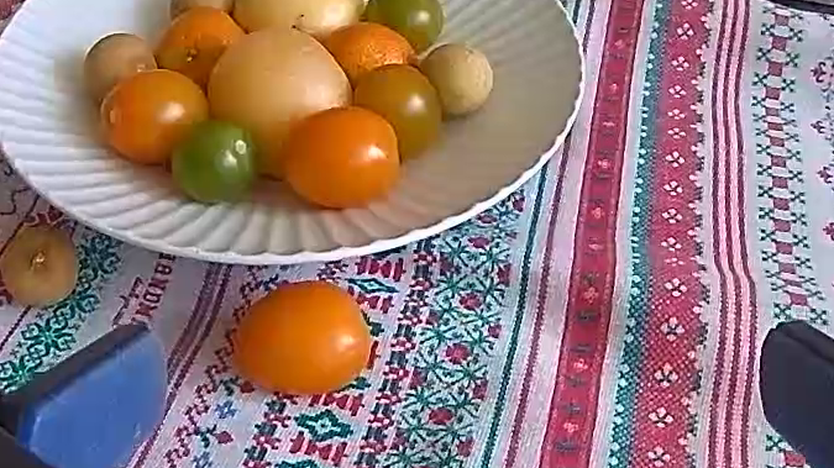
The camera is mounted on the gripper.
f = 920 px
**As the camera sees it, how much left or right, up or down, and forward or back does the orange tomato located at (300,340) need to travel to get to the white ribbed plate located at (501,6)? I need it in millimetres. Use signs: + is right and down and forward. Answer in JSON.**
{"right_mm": 59, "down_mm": -105, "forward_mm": 117}

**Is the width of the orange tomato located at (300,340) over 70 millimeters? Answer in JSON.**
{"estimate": false}

